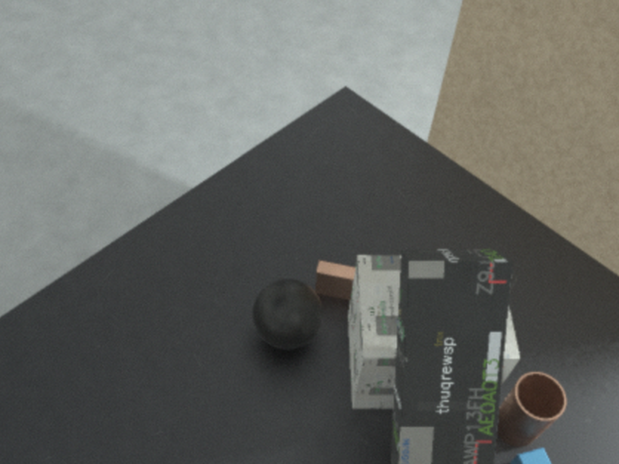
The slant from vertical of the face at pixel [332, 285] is 0°.
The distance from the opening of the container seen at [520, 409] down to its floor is 2.8 in.
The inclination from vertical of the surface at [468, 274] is 41°.
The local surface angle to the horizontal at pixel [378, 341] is 0°.
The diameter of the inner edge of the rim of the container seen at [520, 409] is 1.5 in.
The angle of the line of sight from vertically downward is 36°.
